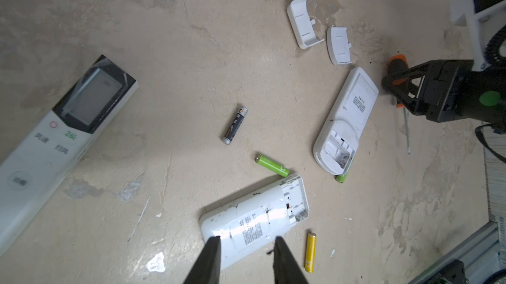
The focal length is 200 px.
Query: How far to the side of the end effector does the lime green battery at pixel <263, 160> lie? Tell me briefly.
Result: Approximately 0.022 metres right.
